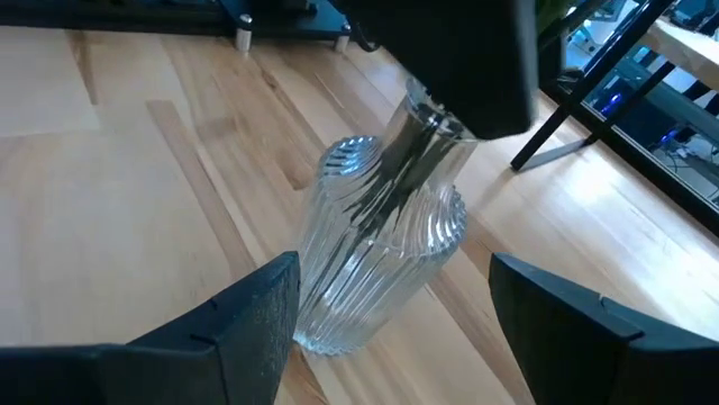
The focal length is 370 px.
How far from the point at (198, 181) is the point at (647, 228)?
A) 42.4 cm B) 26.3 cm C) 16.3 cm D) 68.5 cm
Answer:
A)
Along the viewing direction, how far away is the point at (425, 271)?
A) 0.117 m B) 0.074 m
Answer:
A)
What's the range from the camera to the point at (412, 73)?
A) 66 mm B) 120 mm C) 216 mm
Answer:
A)
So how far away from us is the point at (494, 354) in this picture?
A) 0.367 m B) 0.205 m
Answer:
B)
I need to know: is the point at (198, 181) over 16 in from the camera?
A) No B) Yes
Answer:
A)
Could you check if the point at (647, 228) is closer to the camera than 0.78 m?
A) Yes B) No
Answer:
A)
